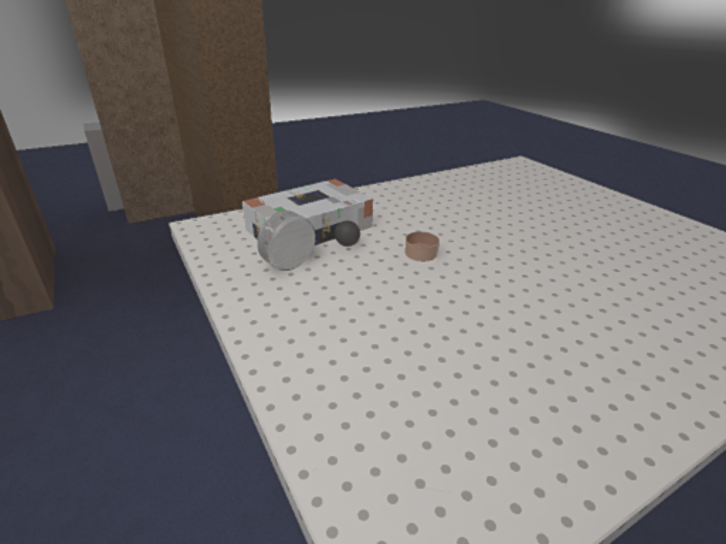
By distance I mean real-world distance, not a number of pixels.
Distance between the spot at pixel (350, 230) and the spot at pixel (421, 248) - 116 millimeters
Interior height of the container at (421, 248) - 20 millimeters
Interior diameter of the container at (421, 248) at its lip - 52 millimeters
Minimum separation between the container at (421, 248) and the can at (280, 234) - 142 millimeters
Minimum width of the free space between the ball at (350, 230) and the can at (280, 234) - 47 millimeters
